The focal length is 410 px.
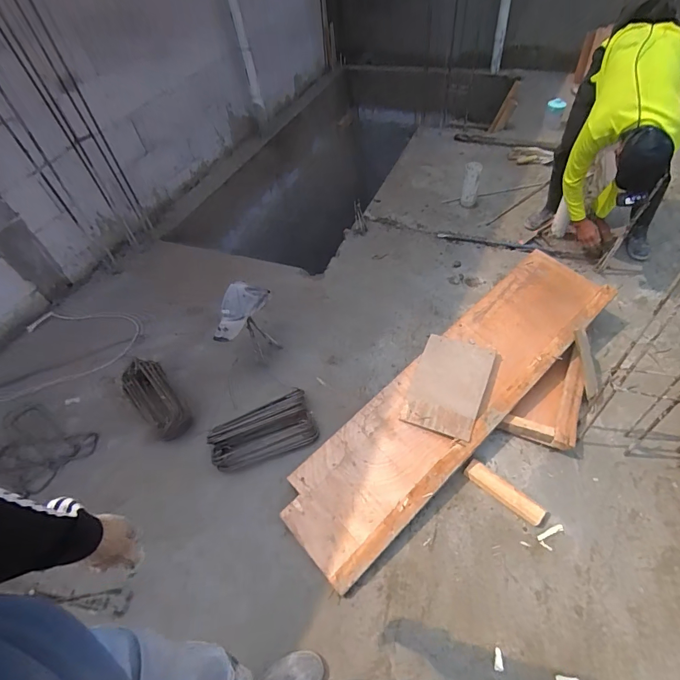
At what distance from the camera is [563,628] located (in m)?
1.122

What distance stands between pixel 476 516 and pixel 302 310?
4.085 feet

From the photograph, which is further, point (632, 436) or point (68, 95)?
point (68, 95)

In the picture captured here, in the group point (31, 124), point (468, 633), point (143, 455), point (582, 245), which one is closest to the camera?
point (468, 633)

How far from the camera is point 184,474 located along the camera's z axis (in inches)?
63.10

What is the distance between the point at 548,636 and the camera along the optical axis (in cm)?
111.3

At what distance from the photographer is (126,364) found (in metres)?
1.913

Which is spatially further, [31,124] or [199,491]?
[31,124]

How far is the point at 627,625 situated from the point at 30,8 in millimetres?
2994

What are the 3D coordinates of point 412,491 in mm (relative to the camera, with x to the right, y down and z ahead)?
(246, 508, 1341)

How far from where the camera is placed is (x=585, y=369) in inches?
61.72

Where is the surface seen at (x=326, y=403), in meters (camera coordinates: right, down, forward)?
(-0.053, 0.270, 1.736)

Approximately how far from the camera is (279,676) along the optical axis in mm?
1082

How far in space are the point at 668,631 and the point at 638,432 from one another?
606 millimetres

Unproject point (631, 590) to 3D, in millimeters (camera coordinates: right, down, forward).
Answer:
(873, 748, 1157)

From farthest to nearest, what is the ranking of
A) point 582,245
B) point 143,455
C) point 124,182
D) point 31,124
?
1. point 124,182
2. point 582,245
3. point 31,124
4. point 143,455

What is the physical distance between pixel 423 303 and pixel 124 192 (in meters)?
1.865

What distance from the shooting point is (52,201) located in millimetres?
2147

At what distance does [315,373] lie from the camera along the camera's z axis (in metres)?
1.840

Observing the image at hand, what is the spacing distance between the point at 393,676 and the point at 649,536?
899mm

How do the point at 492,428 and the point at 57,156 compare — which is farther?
the point at 57,156

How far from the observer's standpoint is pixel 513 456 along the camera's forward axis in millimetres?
1472

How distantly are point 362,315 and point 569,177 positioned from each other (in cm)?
121.0
